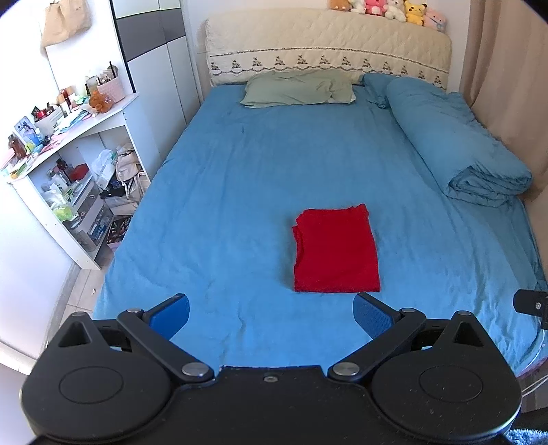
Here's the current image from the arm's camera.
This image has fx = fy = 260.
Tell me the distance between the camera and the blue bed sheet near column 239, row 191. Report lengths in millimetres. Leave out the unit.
880
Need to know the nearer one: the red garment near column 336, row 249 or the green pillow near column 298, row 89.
red garment
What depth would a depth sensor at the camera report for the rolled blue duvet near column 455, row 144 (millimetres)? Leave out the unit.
746
